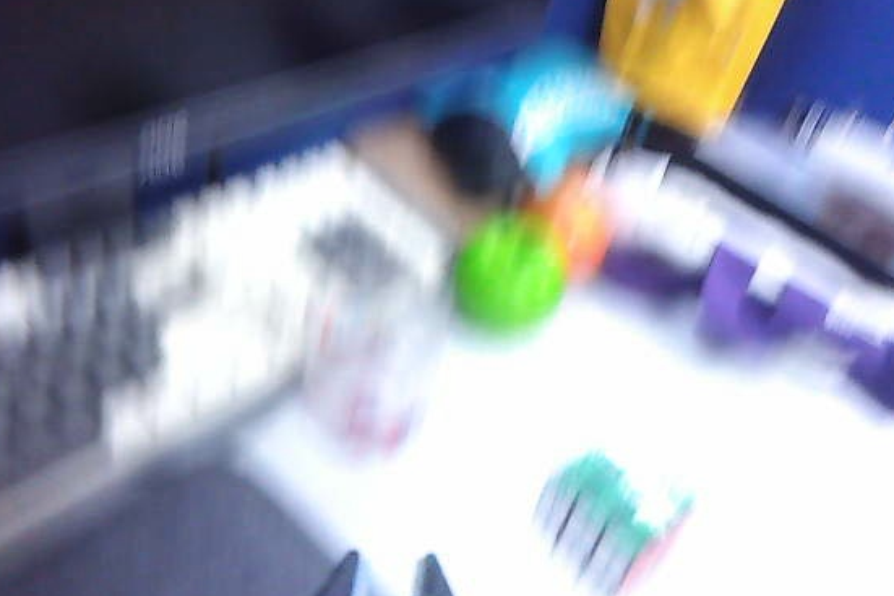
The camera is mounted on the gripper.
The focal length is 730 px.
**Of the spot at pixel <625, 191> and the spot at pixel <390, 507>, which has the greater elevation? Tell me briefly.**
The one that's higher is the spot at pixel <625, 191>.

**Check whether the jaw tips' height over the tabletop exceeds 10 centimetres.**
Yes

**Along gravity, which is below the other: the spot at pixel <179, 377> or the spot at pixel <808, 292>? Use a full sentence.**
Of the spot at pixel <179, 377> and the spot at pixel <808, 292>, the spot at pixel <179, 377> is lower.

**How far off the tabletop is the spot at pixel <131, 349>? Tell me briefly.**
The spot at pixel <131, 349> is 4.6 centimetres above the tabletop.

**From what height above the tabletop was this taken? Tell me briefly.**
The lens's height over the tabletop is 36.0 centimetres.

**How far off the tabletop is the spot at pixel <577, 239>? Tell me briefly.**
The spot at pixel <577, 239> is 4.7 centimetres above the tabletop.

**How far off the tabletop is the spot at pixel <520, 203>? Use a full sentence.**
Relative to the tabletop, the height of the spot at pixel <520, 203> is 4.9 centimetres.

